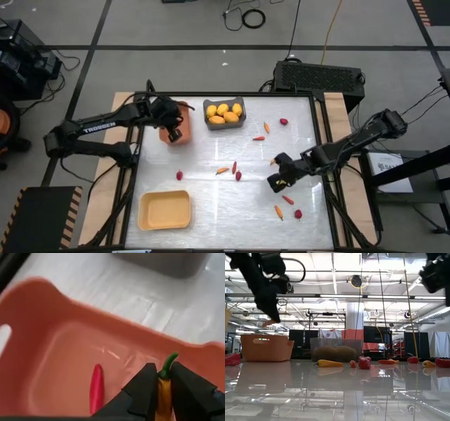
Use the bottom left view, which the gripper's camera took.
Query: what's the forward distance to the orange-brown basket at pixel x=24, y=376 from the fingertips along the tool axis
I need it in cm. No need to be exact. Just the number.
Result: 10
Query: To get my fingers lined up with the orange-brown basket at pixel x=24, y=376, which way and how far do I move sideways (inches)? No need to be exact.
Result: left by 5
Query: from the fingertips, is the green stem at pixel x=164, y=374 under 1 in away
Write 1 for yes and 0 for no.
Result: 1
